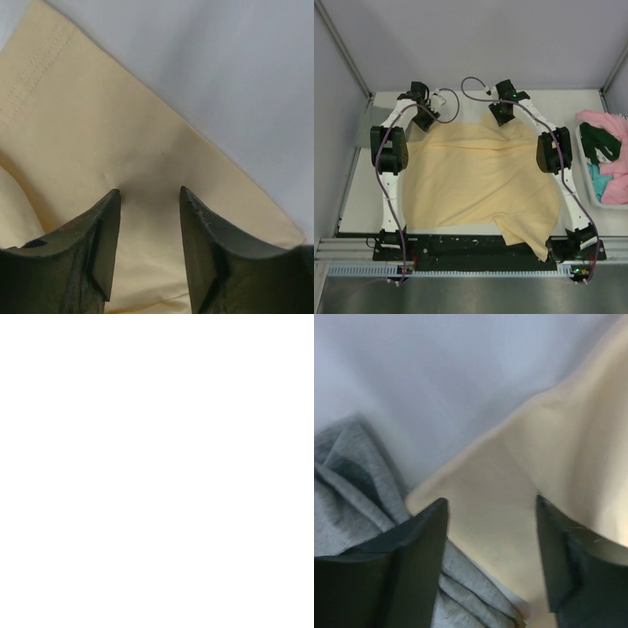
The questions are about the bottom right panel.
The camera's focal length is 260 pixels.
How far must the arm move sideways so the gripper is aligned with the crumpled grey cloth shirt at pixel (335, 490)? A rough figure will do.
Answer:
9 centimeters left
